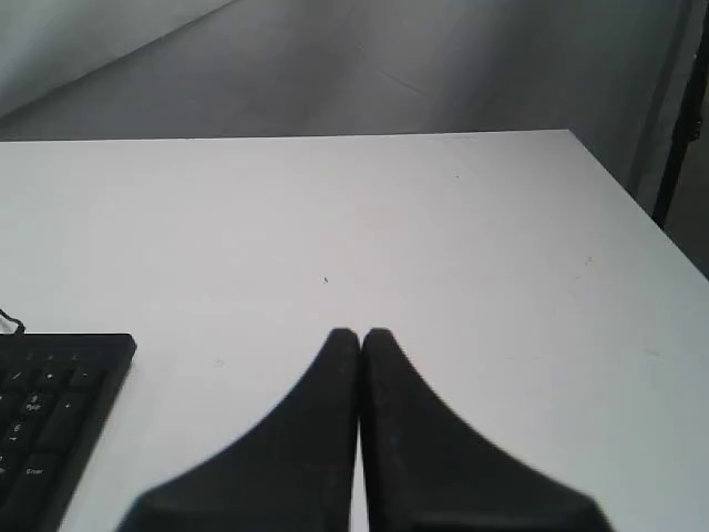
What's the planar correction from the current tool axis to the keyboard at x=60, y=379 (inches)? left 6.4in, then down 4.1in
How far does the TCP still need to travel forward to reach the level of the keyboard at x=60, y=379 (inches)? approx. 6.4in
